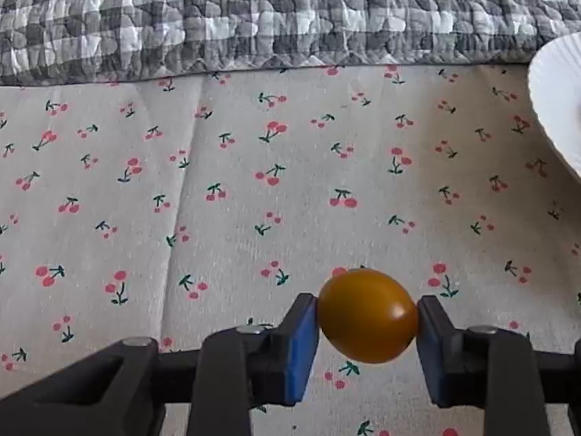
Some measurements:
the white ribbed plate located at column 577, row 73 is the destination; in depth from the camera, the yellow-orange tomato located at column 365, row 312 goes farther
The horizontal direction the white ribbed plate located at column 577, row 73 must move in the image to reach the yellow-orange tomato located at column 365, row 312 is left.
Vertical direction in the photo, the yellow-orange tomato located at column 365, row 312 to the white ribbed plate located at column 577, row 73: up.
